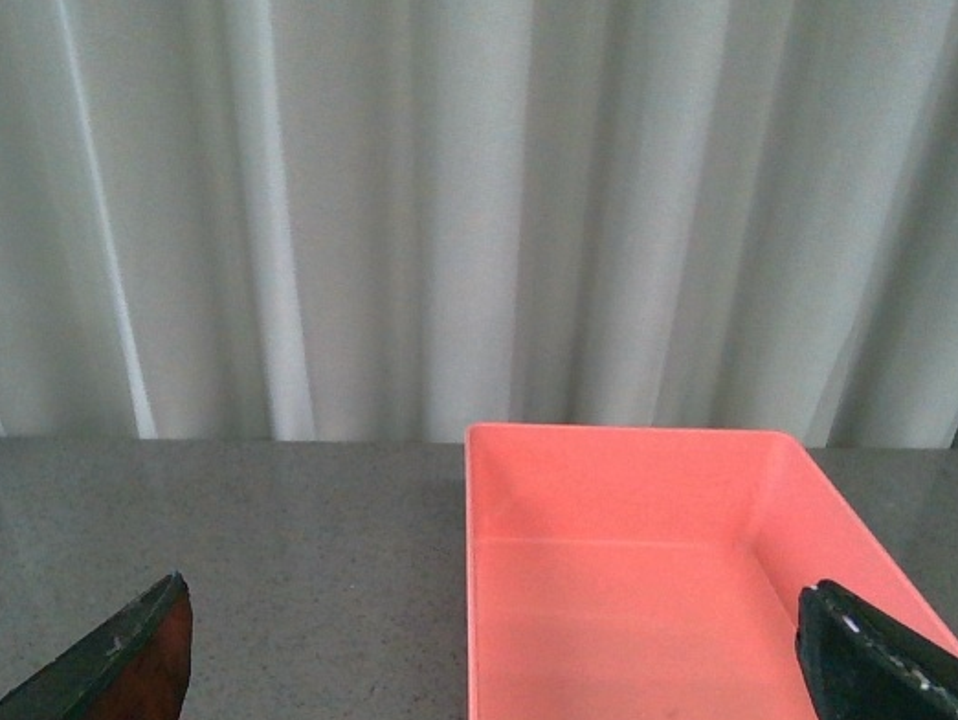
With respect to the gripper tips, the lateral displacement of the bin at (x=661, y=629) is 152 mm to the right.
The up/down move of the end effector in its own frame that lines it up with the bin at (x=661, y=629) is 289 mm down.
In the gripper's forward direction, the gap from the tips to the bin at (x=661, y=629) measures 284 mm.
